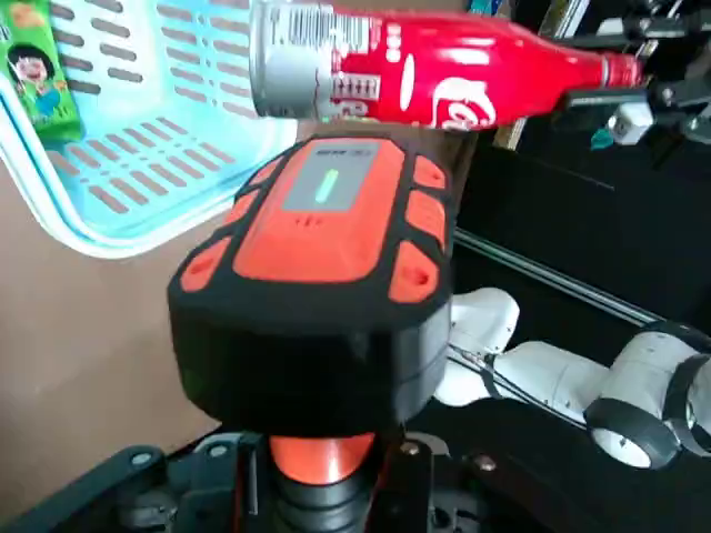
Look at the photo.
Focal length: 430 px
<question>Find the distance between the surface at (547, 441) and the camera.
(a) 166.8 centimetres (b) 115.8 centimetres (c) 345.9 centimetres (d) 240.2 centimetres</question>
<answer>b</answer>
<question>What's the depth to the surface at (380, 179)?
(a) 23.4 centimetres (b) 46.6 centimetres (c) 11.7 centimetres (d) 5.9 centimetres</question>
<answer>c</answer>
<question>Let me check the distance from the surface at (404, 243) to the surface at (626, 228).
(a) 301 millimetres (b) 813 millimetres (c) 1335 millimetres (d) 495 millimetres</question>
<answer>c</answer>
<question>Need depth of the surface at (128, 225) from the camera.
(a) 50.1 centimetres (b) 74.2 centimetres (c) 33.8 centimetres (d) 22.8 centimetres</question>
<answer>c</answer>
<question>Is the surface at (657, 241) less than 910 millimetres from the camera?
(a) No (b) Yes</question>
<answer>a</answer>
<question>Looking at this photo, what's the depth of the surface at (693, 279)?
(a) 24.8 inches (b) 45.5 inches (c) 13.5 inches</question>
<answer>b</answer>
